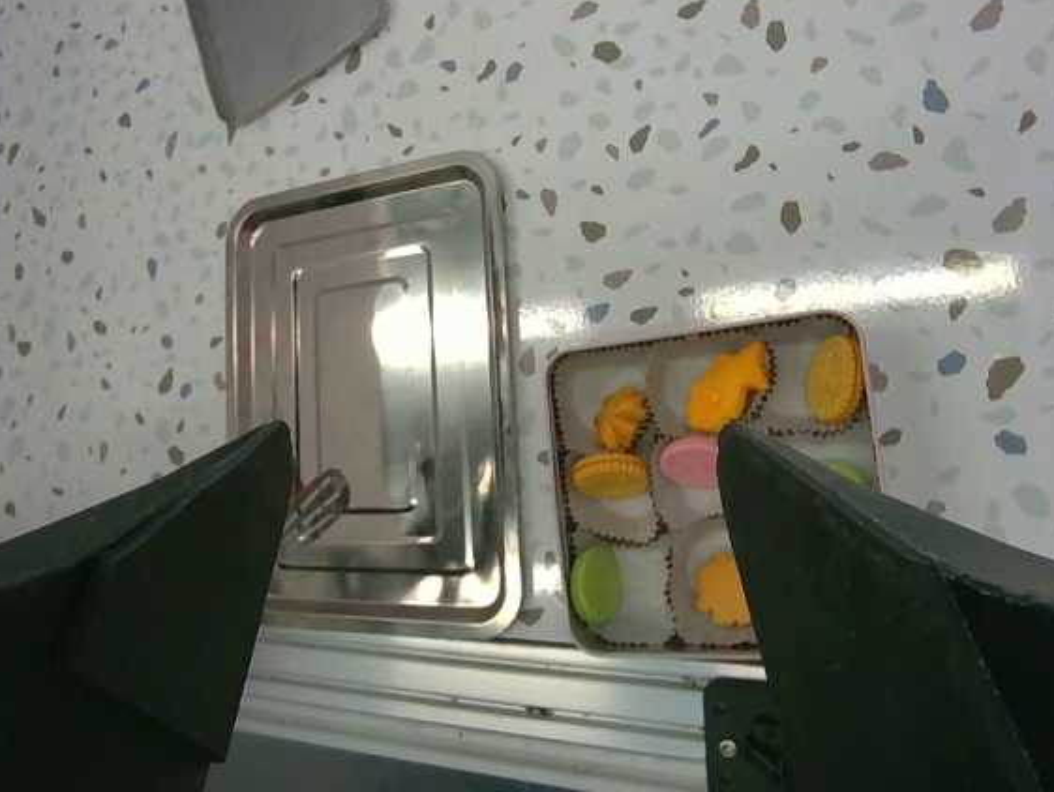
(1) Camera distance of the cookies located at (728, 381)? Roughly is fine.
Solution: about 43cm
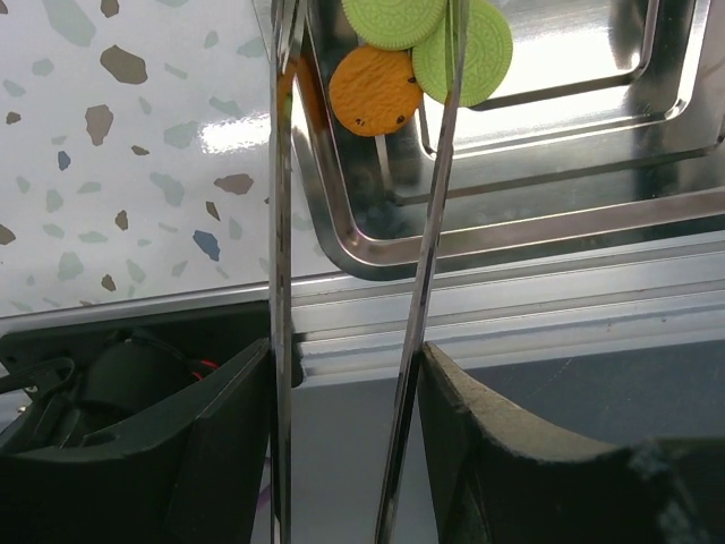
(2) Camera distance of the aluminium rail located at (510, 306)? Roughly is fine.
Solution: about 28cm
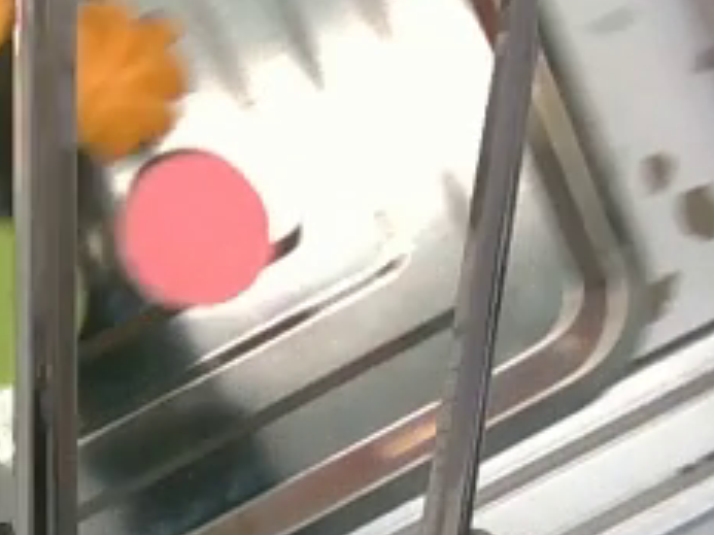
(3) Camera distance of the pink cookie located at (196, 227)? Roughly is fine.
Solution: about 34cm
